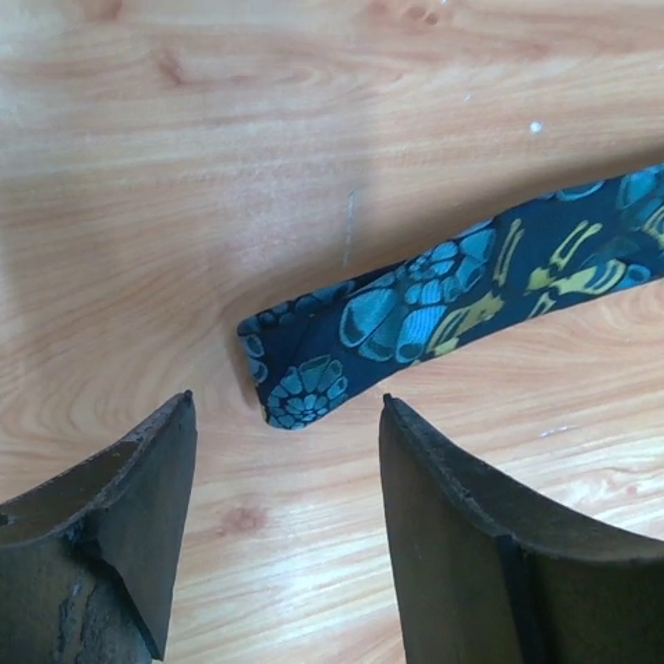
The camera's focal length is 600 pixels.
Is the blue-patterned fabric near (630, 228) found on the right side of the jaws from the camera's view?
yes
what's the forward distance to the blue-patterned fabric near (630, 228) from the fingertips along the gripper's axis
Along where the gripper points, the separation between its tips and the blue-patterned fabric near (630, 228) is 3.2 in.
